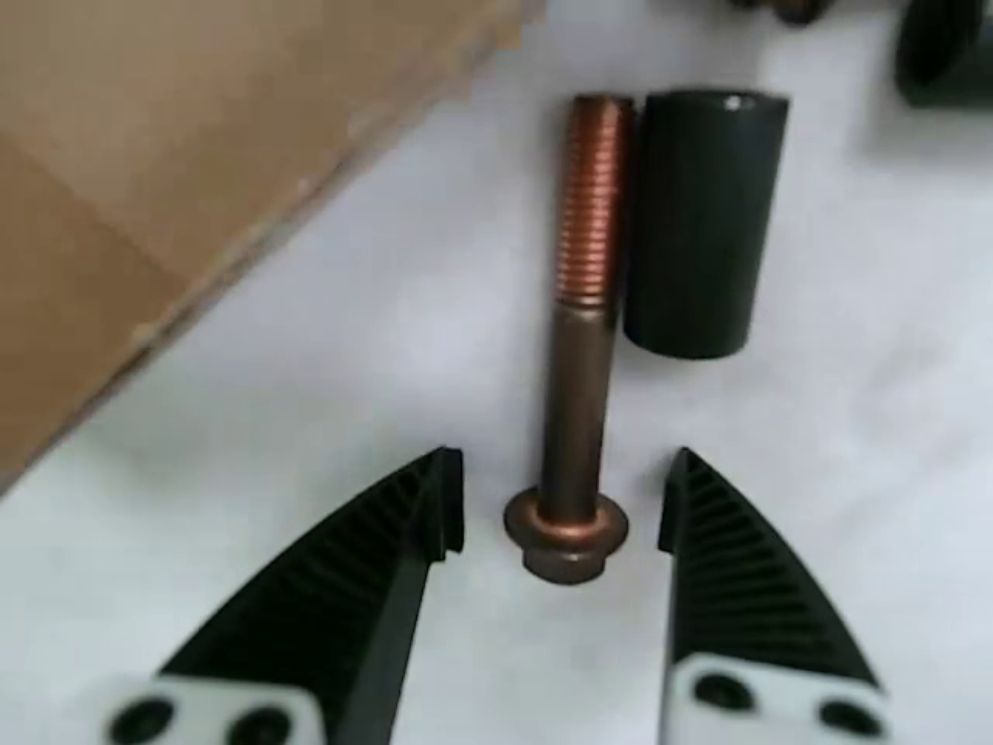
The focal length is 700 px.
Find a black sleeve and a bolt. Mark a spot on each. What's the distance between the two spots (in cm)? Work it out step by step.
Black sleeve: pixel (706, 218), depth: about 10.3 cm
Bolt: pixel (574, 390), depth: about 12.1 cm
Difference across the image: about 3.1 cm
Depth difference = 12.1 - 10.3 = 1.8 cm
Total distance = sqrt(difference across the image^2 + depth difference^2) = sqrt(3.1^2 + 1.8^2) = 3.6 cm
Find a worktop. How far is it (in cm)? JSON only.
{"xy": [869, 390], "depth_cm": 12.7}
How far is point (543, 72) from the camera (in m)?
0.11
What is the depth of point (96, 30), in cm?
10.7
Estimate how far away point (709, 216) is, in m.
0.10
